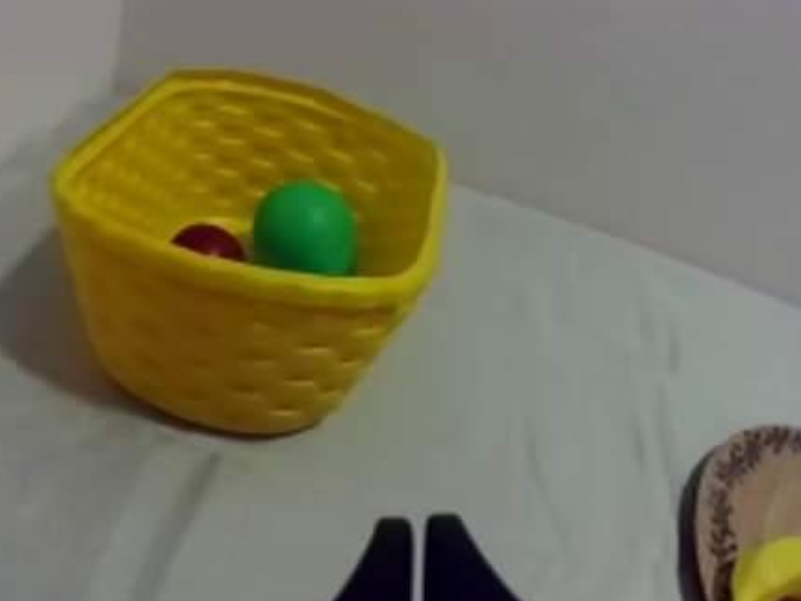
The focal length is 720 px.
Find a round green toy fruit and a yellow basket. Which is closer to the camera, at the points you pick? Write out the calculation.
Round green toy fruit: at (305, 219), depth ≈ 40.4 cm
Yellow basket: at (240, 342), depth ≈ 28.6 cm
Compare the depths: 28.6 < 40.4
Answer: yellow basket
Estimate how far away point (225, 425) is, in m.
0.329
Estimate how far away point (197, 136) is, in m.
0.424
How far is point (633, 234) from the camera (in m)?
0.661
